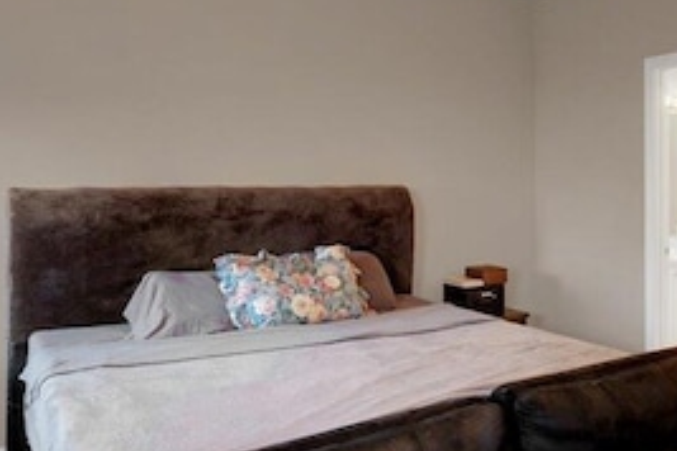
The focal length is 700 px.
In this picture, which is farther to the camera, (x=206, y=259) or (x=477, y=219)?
(x=477, y=219)

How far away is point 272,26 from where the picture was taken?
4.15 meters

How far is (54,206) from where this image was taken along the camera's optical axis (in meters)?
3.65

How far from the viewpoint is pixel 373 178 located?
4.45m

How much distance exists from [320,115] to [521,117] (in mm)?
1577

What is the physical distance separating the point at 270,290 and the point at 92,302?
2.92ft

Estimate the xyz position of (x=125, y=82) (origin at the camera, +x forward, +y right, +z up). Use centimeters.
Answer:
(385, -104, 75)

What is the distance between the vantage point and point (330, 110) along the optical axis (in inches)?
170

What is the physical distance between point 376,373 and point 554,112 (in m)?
3.00

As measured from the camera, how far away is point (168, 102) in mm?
3935

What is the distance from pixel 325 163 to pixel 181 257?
1.01 meters

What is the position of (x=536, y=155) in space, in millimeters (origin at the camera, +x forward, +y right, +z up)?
(4985, 1488, 523)

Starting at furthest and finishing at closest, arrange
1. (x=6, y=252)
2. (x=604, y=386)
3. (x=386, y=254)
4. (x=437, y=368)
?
(x=386, y=254) > (x=6, y=252) > (x=437, y=368) > (x=604, y=386)

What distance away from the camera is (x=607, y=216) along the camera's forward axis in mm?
4386

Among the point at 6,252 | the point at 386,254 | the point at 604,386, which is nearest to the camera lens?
the point at 604,386

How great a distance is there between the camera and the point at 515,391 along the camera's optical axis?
1920 mm

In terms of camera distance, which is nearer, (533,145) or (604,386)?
(604,386)

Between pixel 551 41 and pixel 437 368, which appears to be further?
pixel 551 41

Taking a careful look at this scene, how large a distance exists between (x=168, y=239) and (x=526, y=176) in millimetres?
2539

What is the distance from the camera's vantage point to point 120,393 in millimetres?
2425

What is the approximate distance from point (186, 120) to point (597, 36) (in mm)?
2637

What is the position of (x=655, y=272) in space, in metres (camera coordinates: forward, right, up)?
(4.08, 1.99, -0.29)

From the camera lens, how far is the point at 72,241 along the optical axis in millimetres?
3658
